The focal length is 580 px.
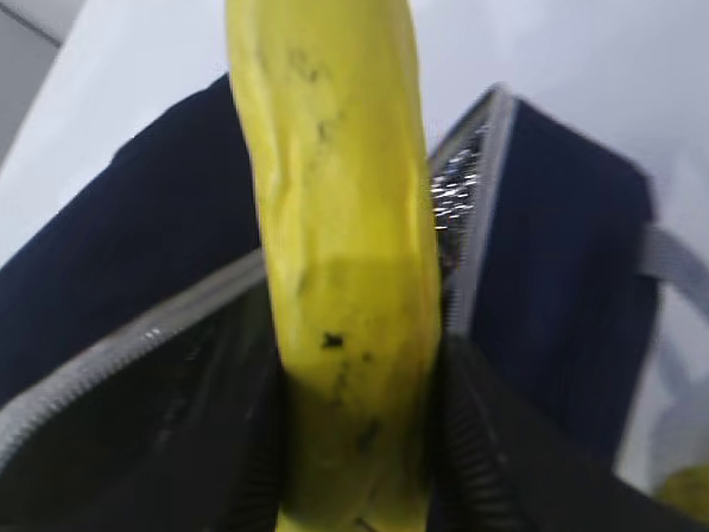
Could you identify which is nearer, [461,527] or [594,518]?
[594,518]

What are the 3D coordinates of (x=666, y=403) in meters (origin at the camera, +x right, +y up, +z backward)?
(0.138, -0.060, -0.259)

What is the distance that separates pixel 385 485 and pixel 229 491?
0.145 feet

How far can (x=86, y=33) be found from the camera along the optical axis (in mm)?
630

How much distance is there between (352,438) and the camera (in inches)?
3.98

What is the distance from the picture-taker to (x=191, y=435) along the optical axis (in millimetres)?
82

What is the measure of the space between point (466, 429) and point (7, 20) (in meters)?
1.25

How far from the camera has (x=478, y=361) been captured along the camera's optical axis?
0.10 m

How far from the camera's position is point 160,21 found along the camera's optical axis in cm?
56.4

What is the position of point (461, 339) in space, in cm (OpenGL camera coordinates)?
(2.1, -1.4, -11.2)

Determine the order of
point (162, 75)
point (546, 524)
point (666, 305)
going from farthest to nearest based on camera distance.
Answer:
point (162, 75), point (666, 305), point (546, 524)

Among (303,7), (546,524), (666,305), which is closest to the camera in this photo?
(546,524)

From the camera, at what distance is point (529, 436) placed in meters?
0.08

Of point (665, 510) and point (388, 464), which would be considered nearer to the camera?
point (665, 510)

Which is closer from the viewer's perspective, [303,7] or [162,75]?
[303,7]

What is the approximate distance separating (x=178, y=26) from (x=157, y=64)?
41mm

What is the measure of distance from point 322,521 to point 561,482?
0.171ft

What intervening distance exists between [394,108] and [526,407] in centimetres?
5.1

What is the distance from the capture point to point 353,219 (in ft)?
0.31

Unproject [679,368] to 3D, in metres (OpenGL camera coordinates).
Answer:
(0.144, -0.045, -0.259)

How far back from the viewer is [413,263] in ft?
0.32

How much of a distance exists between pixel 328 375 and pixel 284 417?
1.3 cm

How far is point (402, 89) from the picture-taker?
93 mm
